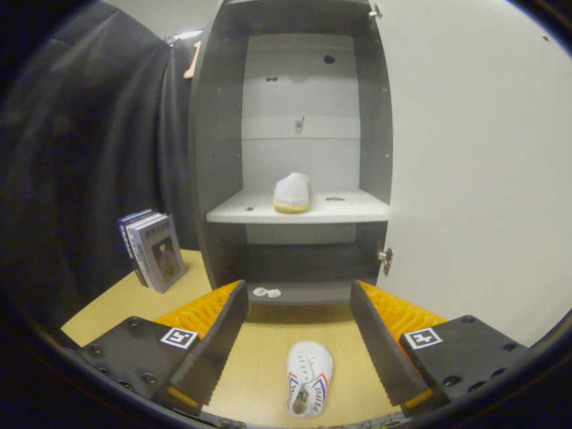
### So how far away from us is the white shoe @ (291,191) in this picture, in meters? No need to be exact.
~0.34 meters

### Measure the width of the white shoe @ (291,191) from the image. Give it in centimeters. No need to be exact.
~6 centimeters

